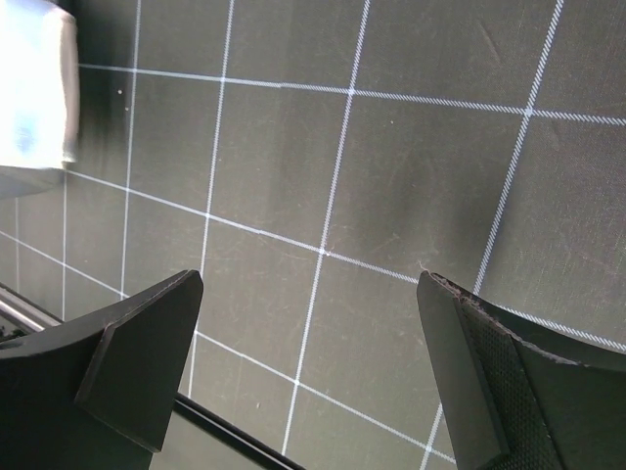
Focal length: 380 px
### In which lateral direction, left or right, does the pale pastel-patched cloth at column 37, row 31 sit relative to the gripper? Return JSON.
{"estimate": "left"}

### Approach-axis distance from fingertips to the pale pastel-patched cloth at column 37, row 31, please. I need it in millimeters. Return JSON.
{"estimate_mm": 251}

